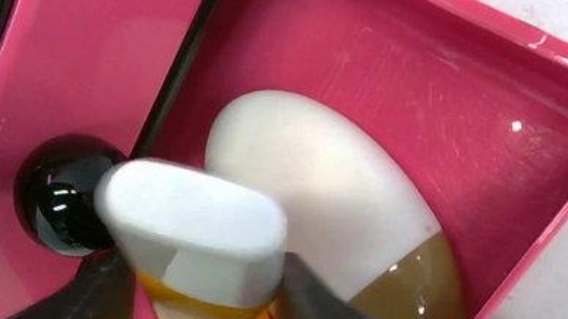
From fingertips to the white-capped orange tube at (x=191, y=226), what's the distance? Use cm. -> 3.7 cm
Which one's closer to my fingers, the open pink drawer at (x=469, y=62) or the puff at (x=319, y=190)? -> the puff
